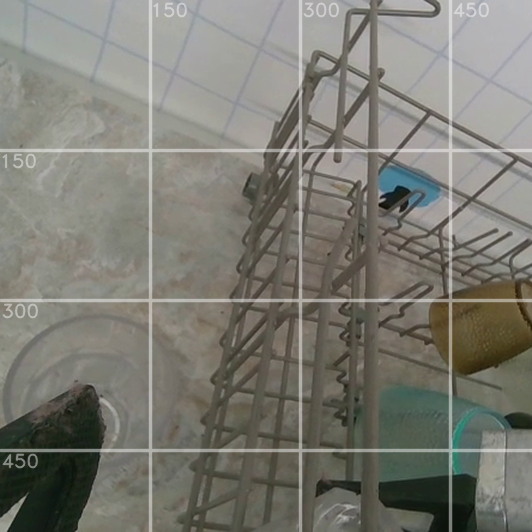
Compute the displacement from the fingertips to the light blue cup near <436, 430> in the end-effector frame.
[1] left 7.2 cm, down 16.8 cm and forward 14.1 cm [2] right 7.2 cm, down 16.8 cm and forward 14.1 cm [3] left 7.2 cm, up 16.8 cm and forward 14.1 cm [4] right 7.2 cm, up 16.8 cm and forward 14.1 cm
2
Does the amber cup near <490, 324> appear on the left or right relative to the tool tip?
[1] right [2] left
1
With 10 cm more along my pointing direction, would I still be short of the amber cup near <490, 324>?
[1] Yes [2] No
1
